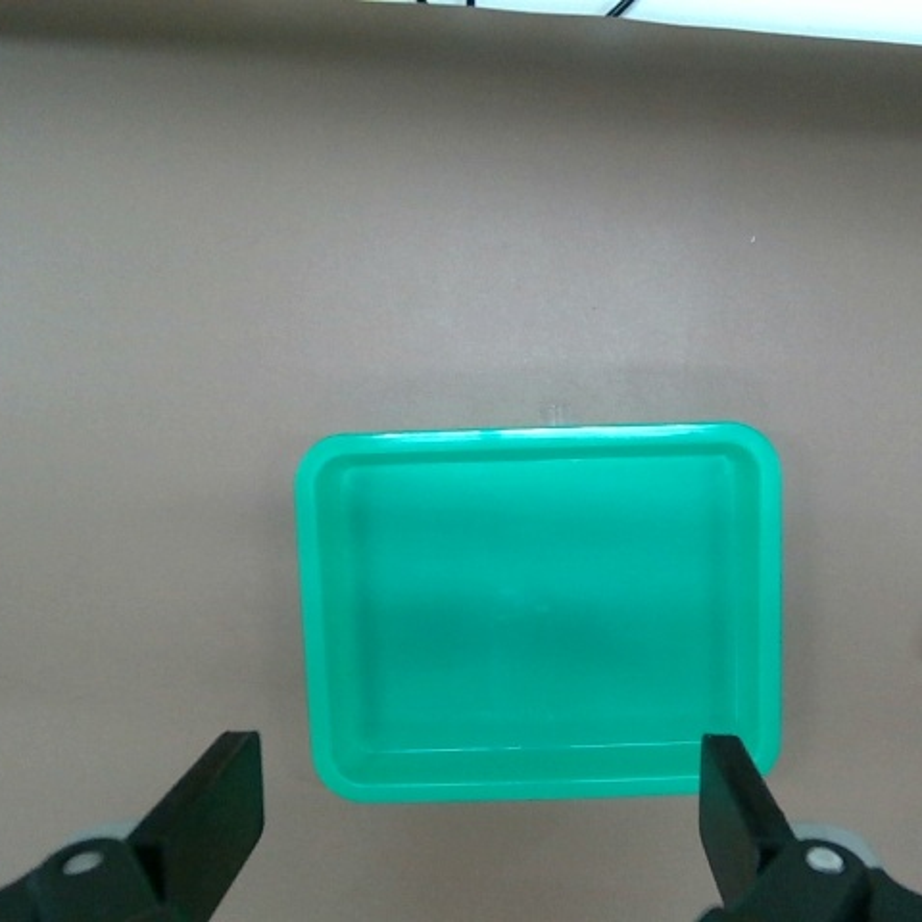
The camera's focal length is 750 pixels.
Edge to edge, the green tray spans 329 mm.
In this image, the depth of the green tray is roughly 547 mm.
